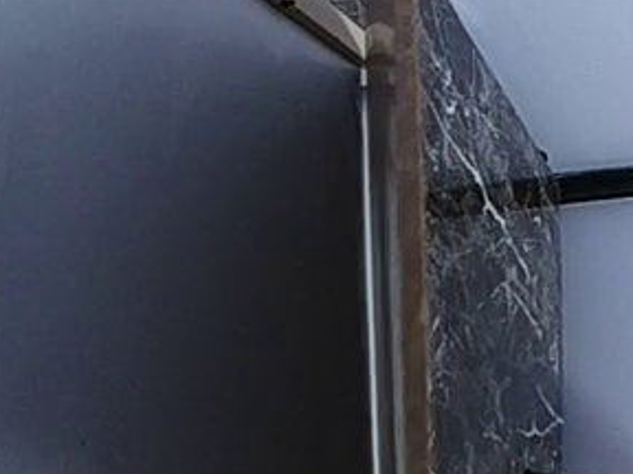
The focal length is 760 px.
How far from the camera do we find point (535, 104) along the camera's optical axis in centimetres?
80.0

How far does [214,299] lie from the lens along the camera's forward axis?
0.29 meters

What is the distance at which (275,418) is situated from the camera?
31.4cm

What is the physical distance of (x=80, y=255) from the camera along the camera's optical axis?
23.1cm

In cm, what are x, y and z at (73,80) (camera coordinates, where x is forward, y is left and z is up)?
(23.9, 8.1, 5.3)

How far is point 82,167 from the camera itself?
237 millimetres

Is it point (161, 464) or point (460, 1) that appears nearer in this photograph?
point (161, 464)

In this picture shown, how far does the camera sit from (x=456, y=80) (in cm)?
59.7

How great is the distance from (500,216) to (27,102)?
511mm

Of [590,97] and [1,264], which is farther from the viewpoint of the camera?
[590,97]

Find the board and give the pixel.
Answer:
(401,235)

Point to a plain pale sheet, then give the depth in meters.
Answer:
[56, 413], 0.214 meters

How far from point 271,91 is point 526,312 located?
1.475 ft

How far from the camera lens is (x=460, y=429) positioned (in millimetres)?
519

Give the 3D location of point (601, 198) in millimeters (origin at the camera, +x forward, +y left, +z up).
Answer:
(944, -372, 56)

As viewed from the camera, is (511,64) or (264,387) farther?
(511,64)

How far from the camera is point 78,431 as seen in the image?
8.64 inches

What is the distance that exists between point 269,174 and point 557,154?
2.152 feet

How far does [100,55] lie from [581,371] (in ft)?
2.55
